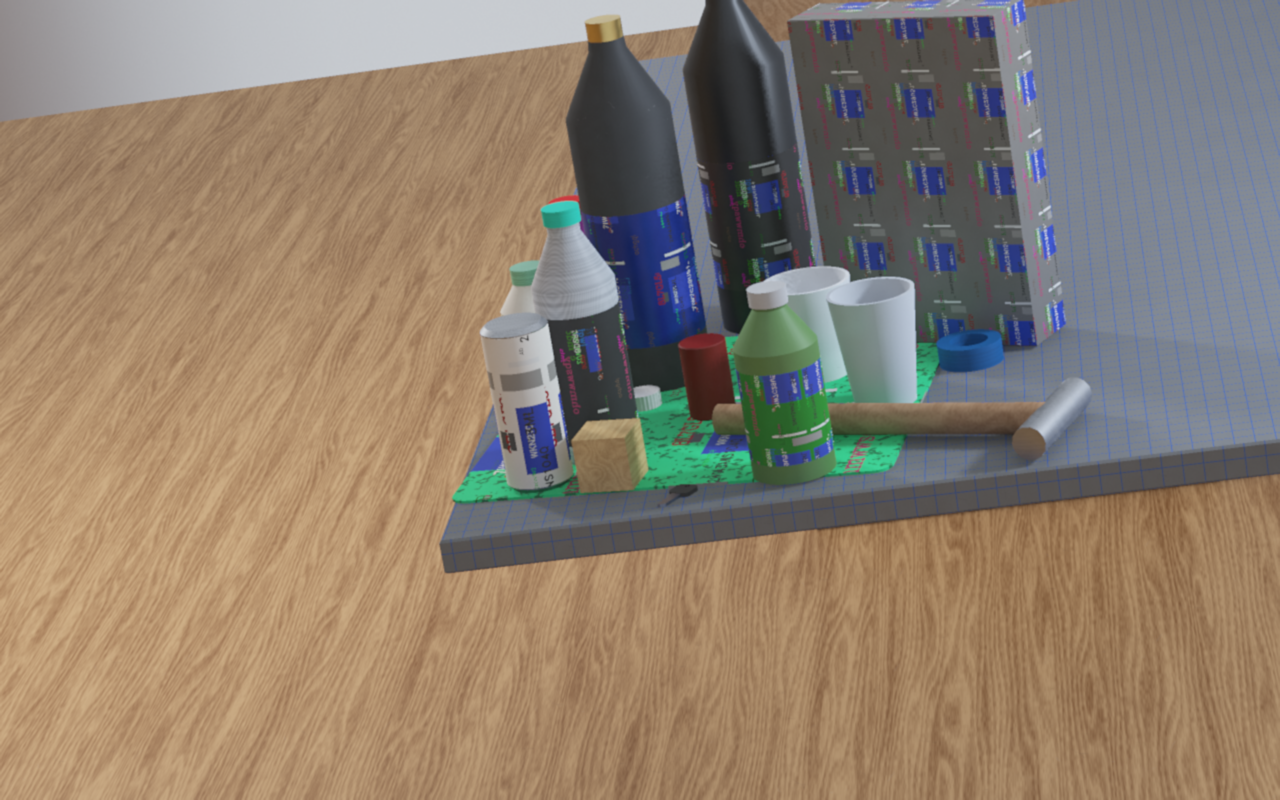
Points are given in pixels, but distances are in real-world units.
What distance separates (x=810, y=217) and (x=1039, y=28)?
69.8cm

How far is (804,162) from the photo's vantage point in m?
3.74

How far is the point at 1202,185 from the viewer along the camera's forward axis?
11.249 feet

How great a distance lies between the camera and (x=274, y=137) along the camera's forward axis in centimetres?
717.7

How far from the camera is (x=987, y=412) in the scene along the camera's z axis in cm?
284.2

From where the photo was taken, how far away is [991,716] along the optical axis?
4.00m

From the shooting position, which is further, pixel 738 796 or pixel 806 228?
pixel 738 796

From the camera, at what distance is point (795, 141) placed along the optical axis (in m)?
3.19

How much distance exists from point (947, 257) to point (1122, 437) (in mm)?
311

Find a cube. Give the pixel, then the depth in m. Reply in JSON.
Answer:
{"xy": [609, 455], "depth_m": 2.864}

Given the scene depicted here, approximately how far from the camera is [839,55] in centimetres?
304.9

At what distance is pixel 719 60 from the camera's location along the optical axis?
313.9 cm

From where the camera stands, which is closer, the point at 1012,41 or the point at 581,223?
the point at 1012,41

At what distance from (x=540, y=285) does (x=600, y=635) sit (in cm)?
154.2

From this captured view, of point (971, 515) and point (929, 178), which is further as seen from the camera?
point (971, 515)

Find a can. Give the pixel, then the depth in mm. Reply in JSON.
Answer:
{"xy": [527, 402], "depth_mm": 2872}

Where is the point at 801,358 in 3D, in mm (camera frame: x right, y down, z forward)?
(122, -31, 2798)

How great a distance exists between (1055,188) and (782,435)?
0.78 meters

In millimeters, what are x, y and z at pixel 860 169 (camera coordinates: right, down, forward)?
(183, -191, 3076)
